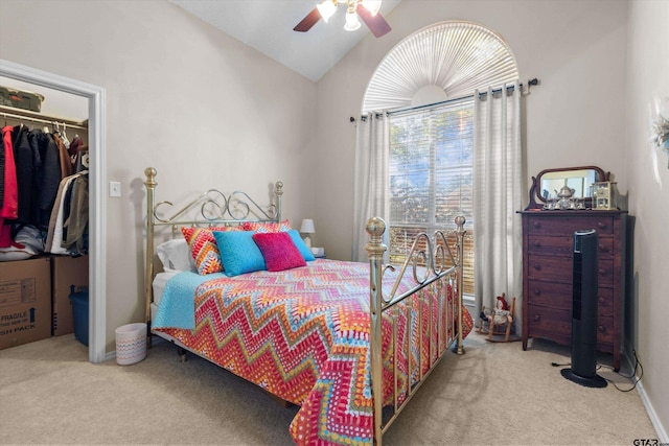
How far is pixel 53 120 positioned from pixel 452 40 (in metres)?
4.19

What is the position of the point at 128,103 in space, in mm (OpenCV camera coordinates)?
(-1582, -913, 2432)

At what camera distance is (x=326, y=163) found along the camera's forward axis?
13.6ft

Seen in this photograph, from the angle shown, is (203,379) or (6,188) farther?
(6,188)

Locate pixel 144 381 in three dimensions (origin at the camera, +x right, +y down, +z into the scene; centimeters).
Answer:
(-121, 102, 203)

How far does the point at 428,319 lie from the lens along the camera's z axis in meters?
1.83

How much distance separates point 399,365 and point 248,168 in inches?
101

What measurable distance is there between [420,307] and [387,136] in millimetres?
2382

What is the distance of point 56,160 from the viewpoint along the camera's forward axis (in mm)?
2697

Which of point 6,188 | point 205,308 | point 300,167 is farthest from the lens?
point 300,167

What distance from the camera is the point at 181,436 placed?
1.51 meters

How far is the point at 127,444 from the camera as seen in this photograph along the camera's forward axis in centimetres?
145

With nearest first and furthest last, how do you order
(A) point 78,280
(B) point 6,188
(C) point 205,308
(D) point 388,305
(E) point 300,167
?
(D) point 388,305
(C) point 205,308
(B) point 6,188
(A) point 78,280
(E) point 300,167

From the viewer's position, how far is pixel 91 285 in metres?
2.29

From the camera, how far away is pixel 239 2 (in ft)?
9.48

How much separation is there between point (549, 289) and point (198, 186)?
10.0 ft

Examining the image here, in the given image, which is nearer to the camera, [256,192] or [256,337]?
[256,337]

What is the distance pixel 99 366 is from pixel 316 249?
220 cm

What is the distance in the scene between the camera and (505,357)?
7.72 ft

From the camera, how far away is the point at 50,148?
8.75ft

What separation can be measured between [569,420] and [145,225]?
3.04m

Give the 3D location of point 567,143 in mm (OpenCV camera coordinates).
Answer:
(1956, -668, 2668)

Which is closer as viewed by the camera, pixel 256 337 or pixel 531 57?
pixel 256 337
